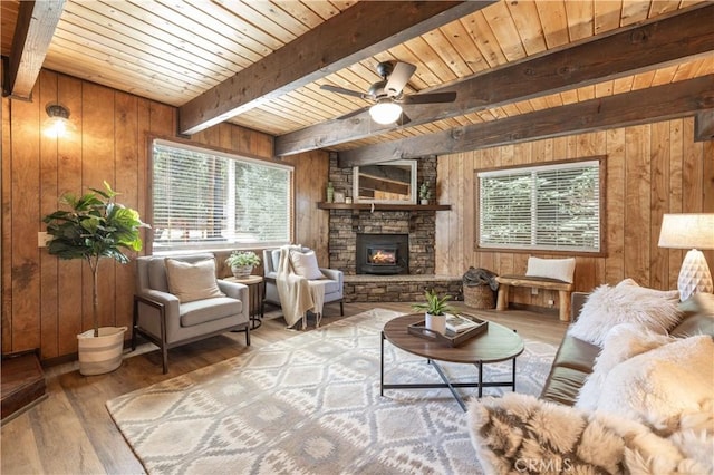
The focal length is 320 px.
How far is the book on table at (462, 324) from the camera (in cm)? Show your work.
Opposite edges: (445, 324), (479, 324)
Physical size ~ 26.3 cm
Size in pixels = 479 - 445 = 34 px
Depth = focal length * physical size / size in pixels = 320 * 26.3 / 34 = 247.5 cm
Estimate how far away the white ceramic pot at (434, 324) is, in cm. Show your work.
Opposite edges: (441, 314), (441, 334)
Physical size ~ 14.6 cm
Size in pixels = 334 - 314 = 20 px
Depth = focal length * physical size / size in pixels = 320 * 14.6 / 20 = 233.6 cm
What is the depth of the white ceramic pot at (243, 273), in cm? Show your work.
Opposite edges: (231, 270), (253, 268)
Physical size ~ 27.7 cm
Size in pixels = sqrt((253 - 231)**2 + (270 - 268)**2) = 22 px
Depth = focal length * physical size / size in pixels = 320 * 27.7 / 22 = 402.9 cm
